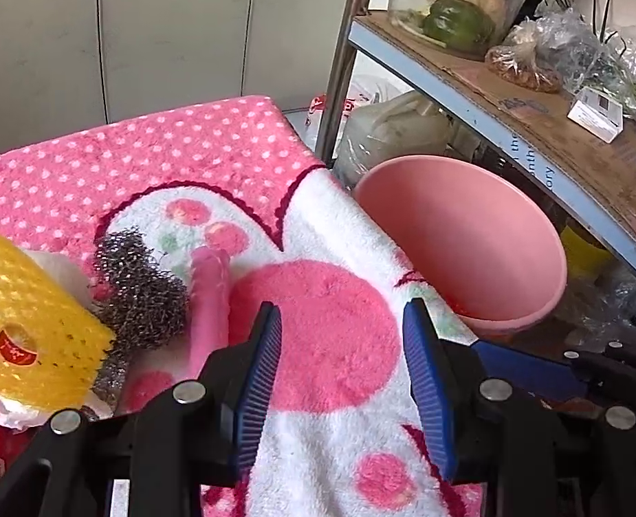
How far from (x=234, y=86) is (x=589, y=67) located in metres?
0.920

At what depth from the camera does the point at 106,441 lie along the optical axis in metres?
0.073

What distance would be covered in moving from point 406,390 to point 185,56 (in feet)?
3.339

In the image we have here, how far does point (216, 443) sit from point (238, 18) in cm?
111.3

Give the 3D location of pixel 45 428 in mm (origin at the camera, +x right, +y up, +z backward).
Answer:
(-55, -36, -68)

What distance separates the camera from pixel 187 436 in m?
0.073

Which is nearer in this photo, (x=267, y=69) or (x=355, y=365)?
(x=355, y=365)

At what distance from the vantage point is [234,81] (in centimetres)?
110.4

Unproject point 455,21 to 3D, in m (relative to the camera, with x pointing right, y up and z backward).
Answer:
(0.193, 0.331, -0.509)

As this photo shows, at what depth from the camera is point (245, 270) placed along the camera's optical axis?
0.273 m

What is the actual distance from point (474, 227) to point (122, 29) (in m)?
0.884

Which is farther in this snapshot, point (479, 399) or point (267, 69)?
point (267, 69)

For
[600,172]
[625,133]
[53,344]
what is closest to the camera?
[53,344]

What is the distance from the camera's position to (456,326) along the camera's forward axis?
0.831 ft

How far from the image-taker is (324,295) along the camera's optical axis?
0.881 feet

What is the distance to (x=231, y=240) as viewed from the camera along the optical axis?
0.944 ft

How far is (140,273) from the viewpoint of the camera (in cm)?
19.8

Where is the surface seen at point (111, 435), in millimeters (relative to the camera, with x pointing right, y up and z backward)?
(-42, -37, -74)

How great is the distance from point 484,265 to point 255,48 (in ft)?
2.913

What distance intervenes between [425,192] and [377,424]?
321 millimetres

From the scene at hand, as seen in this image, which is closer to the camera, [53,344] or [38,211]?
[53,344]

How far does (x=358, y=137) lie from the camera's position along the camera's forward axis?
68.8cm

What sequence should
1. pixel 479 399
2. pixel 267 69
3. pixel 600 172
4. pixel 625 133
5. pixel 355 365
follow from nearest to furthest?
1. pixel 479 399
2. pixel 355 365
3. pixel 600 172
4. pixel 625 133
5. pixel 267 69
